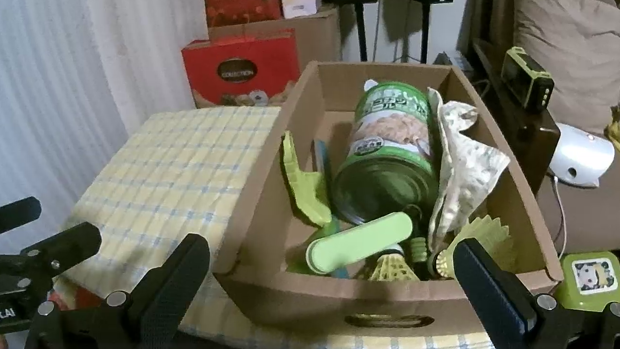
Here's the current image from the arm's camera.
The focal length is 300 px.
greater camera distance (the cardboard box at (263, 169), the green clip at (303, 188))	The green clip.
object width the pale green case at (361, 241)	29 mm.
